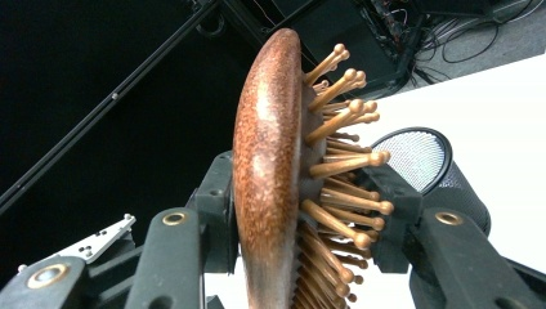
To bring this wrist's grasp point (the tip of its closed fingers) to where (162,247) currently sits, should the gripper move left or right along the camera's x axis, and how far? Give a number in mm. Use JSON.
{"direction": "left", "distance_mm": 32}

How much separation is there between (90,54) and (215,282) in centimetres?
101.2

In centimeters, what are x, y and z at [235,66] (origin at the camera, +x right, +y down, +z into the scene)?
(-19.6, -46.0, 146.6)

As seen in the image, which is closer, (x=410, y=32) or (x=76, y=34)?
(x=76, y=34)

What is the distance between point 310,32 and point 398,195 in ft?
5.113

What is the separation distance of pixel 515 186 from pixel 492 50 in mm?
1455

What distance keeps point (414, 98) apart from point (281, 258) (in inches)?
19.18

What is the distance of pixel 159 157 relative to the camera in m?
1.208

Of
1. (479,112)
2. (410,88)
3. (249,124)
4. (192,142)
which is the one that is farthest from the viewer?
(410,88)

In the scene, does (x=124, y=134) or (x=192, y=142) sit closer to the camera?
(x=124, y=134)

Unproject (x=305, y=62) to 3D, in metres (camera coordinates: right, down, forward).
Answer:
(0.183, -0.501, 1.529)

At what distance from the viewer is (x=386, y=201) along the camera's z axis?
3.01 inches

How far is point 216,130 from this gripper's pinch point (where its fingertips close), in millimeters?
1317

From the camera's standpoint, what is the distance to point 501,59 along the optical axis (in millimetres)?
1258

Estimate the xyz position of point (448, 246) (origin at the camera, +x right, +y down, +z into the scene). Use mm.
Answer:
(38, 20, 61)

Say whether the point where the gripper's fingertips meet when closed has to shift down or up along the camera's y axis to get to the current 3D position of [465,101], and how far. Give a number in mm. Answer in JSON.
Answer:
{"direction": "up", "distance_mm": 79}

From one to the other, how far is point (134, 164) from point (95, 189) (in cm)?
16.6

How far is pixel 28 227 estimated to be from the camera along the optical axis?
0.948 metres

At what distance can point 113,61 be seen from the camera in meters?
1.093

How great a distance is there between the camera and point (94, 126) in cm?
104.8

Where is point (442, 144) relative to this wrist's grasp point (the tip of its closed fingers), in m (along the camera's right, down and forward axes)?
(0.129, -0.014, 0.114)

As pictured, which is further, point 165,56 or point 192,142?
point 192,142

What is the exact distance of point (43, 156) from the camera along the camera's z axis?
968 mm

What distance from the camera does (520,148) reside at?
278 mm

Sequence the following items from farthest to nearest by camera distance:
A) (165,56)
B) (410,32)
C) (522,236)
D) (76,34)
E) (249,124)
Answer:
(410,32)
(165,56)
(76,34)
(522,236)
(249,124)

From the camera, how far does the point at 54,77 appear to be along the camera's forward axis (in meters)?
0.993

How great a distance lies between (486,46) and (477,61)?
0.100 m
